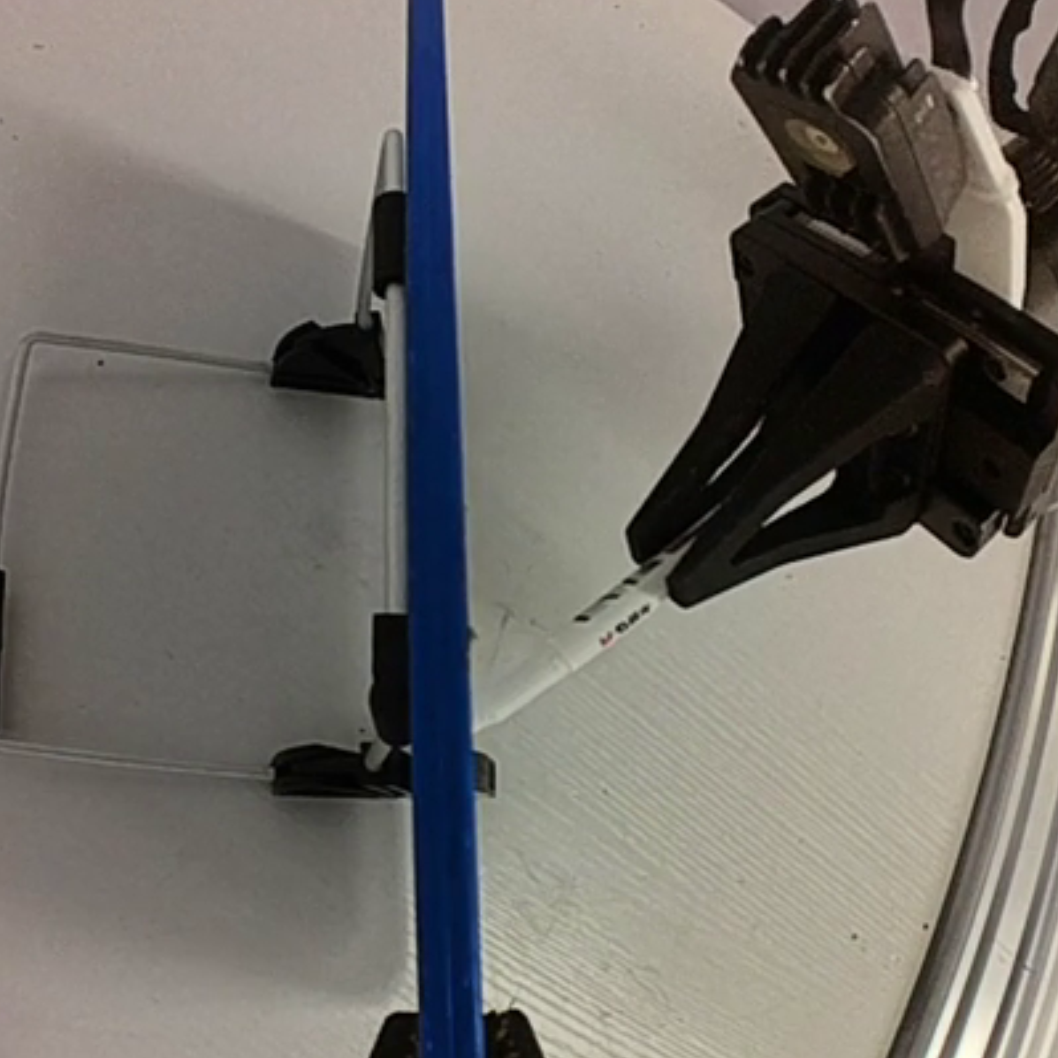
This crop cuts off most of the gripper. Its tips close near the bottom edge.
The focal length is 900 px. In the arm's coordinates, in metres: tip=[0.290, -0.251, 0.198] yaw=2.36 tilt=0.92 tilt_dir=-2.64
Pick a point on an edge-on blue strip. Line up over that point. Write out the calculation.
Edge-on blue strip: pixel (433, 494)
Where the gripper would land: (259, 987)
Error right in the image ≈ -0.012 m (measured in the arm's xy plane; from this camera angle, the point appears right of the landing spot)
Error up in the image ≈ 0.054 m
Image right, in the arm's axes = (cos(yaw), sin(yaw)) = (cos(2.36), sin(2.36)) = (-0.710, 0.704)
Image up, in the arm's axes = (-sin(yaw), cos(yaw)) = (-0.704, -0.710)
Move = error right * image right + error up * image up = -0.012 * (-0.710, 0.704) + 0.054 * (-0.704, -0.710) = (-0.029, -0.047) m
Target = tip + move = (0.290, -0.251) + (-0.029, -0.047) = (0.261, -0.298) m
Distance to move = sqrt((-0.029)^2 + (-0.047)^2) = 0.055 m
Already lined up (within 0.02 m)? 0.055 >= 0.02, so no
